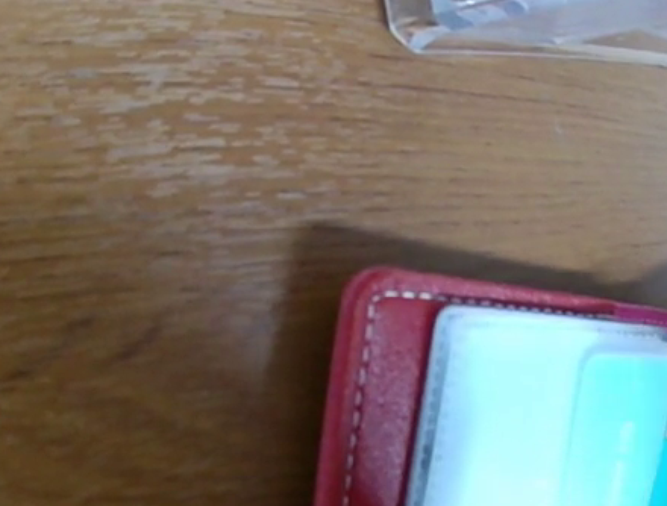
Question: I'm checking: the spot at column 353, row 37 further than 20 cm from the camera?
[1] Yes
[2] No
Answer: 2

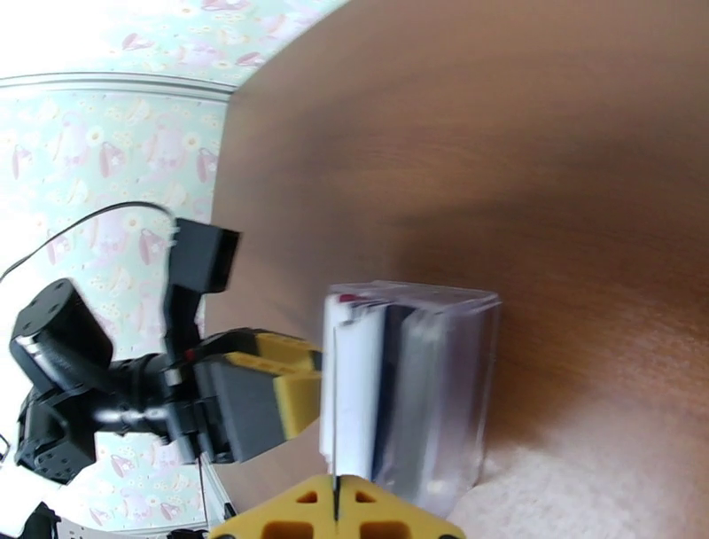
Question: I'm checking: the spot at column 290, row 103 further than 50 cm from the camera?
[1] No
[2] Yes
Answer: 1

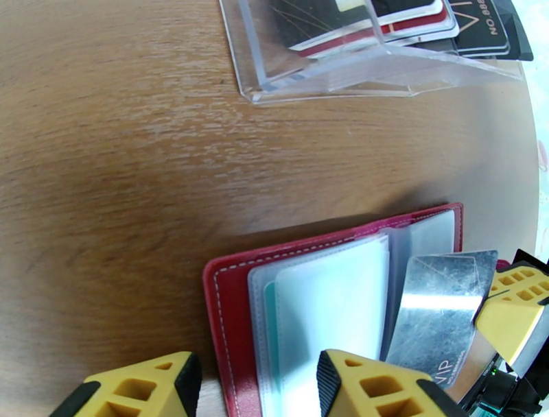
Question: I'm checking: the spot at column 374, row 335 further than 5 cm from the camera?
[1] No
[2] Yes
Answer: 2

